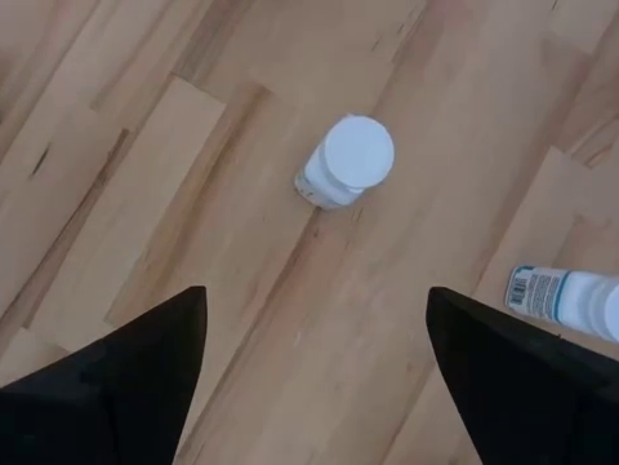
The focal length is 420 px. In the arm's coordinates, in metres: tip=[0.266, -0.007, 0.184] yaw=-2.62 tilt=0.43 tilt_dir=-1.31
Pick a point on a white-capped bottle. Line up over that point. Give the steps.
White-capped bottle: at (346, 160)
Spot straight below the gripper: (269, 281)
Offset right in the picture ~ 0.035 m
Offset up in the picture ~ 0.067 m
Picture right, in the arm's axes = (cos(yaw), sin(yaw)) = (cos(-2.62), sin(-2.62)) = (-0.867, -0.498)
Picture up, in the arm's axes = (-sin(yaw), cos(yaw)) = (0.498, -0.867)
Move = offset right * picture right + offset up * picture up = 0.035 * (-0.867, -0.498) + 0.067 * (0.498, -0.867) = (0.003, -0.076) m
Target = tip + move = (0.266, -0.007) + (0.003, -0.076) = (0.269, -0.083) m
Distance to move = sqrt(0.003**2 + (-0.076)**2) = 0.076 m
Lined up before moving (within 0.02 m)? 0.076 >= 0.02, so no
